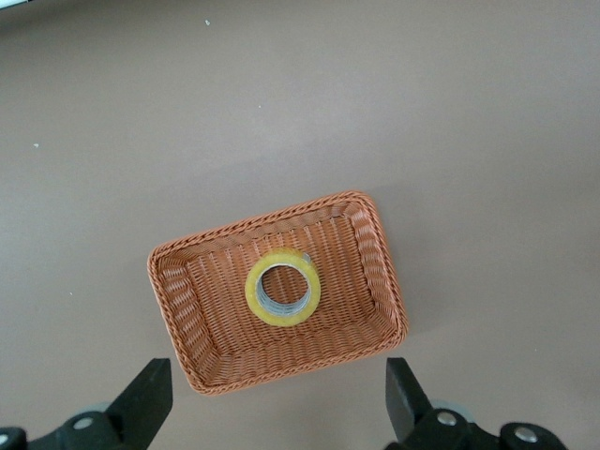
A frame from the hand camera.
[request] Is the brown basket at (x=228, y=351) too wide for fingers limited to a 50 centimeters opening?
A. Yes B. No
[reply] B. No
[request] What is the camera-frame offset (left/right, up/down, forward/back) of the brown basket at (x=228, y=351) relative to the tape at (x=277, y=314)?
A. right by 8.6 centimeters, then up by 7.5 centimeters, then forward by 5.8 centimeters B. left by 8.6 centimeters, then up by 7.5 centimeters, then forward by 5.8 centimeters C. right by 8.6 centimeters, then down by 7.5 centimeters, then forward by 5.8 centimeters D. left by 8.6 centimeters, then down by 7.5 centimeters, then forward by 5.8 centimeters
[reply] D. left by 8.6 centimeters, then down by 7.5 centimeters, then forward by 5.8 centimeters
